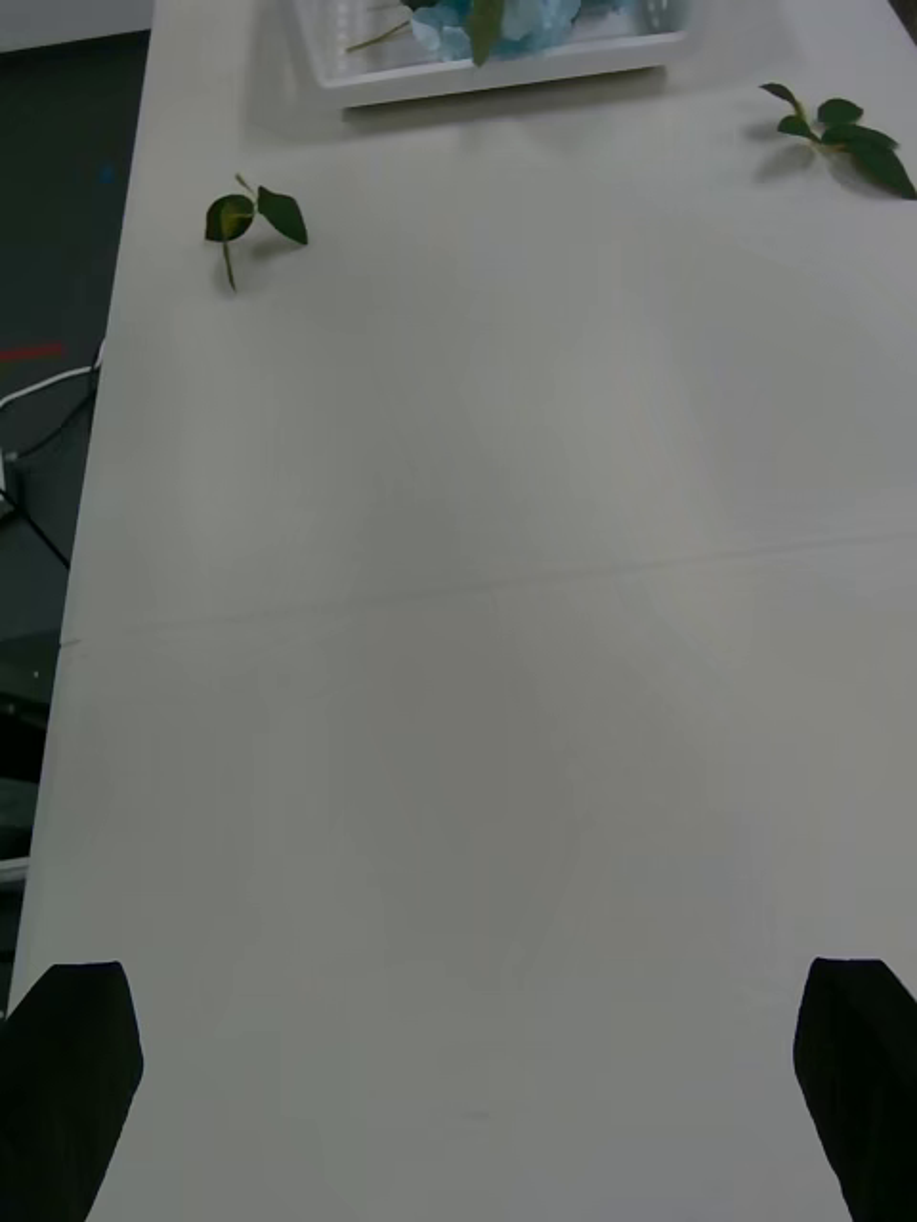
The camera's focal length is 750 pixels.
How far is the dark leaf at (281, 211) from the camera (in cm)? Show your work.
Actual size: about 5.3 cm
Edges: (258, 188), (307, 236)
Apparent size = sqrt((307 - 258)^2 + (236 - 188)^2) = 69 px
Depth = focal length * actual size / apparent size = 750 * 5.3 / 69 = 57.6 cm
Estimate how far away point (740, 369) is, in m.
0.531
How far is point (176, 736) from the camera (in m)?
0.457
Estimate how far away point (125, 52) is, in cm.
215.3
